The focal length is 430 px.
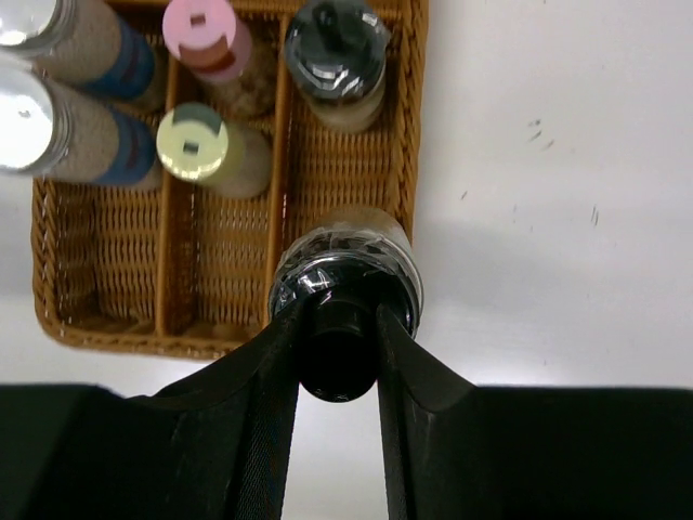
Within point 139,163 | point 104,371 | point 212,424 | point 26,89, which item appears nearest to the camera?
point 212,424

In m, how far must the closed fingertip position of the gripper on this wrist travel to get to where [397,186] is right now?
0.189

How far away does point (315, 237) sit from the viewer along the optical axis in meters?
0.168

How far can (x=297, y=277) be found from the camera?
15.3 centimetres

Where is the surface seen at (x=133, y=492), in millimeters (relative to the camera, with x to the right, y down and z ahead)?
(-22, 23, 42)

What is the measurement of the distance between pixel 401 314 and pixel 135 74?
10.99 inches

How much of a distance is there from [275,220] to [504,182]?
0.203 meters

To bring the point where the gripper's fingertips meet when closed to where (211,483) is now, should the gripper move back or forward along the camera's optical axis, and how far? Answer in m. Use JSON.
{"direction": "back", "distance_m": 0.089}

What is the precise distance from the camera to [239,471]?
0.216 ft

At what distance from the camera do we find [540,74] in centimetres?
36.7

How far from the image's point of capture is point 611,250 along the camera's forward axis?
1.238 feet

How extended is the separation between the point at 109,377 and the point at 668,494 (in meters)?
0.461

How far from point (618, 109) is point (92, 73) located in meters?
0.412

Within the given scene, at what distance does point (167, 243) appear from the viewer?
1.083ft

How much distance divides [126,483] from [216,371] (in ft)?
0.152

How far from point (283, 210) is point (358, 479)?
10.35 inches

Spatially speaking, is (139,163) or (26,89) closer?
(26,89)

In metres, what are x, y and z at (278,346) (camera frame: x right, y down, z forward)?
(-0.019, 0.021, 0.102)

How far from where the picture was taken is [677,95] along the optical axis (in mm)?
365

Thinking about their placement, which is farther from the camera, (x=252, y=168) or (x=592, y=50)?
(x=592, y=50)

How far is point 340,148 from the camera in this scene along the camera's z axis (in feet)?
1.210

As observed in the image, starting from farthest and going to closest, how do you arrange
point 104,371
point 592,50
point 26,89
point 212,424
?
point 104,371 > point 592,50 > point 26,89 > point 212,424

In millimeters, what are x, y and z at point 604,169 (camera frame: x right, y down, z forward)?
(220, -77, 372)

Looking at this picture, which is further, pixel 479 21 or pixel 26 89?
pixel 479 21

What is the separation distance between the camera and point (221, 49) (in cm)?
26.1

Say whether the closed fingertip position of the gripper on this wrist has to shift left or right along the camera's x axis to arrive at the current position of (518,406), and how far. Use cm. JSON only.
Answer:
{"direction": "right", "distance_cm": 1.9}

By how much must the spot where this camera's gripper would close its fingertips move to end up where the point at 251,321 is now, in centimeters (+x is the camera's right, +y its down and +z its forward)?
(-8.8, 3.9, 23.5)
